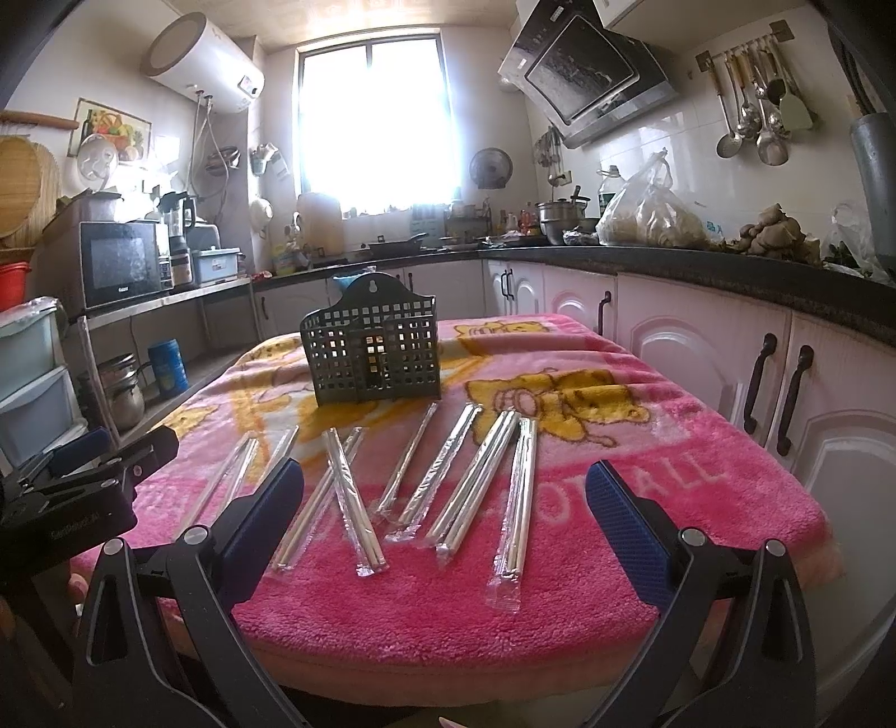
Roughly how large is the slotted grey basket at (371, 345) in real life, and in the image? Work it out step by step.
Physical size ≈ 17.7 cm
Edges: (365, 273), (373, 399)
Size in the image = sqrt((373 - 365)^2 + (399 - 273)^2) = 126 px
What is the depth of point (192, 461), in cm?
31.8
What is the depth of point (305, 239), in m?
2.01
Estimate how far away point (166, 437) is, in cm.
13.1
